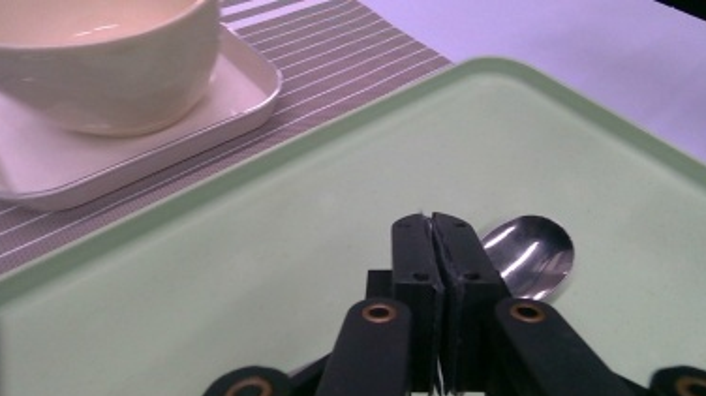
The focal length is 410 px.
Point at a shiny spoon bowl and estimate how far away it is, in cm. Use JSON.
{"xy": [526, 246], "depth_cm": 18.2}
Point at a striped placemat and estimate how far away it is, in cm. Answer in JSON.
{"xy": [344, 57], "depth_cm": 28.8}
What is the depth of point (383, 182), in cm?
21.3
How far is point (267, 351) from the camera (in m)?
0.154
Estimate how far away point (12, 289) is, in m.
0.156
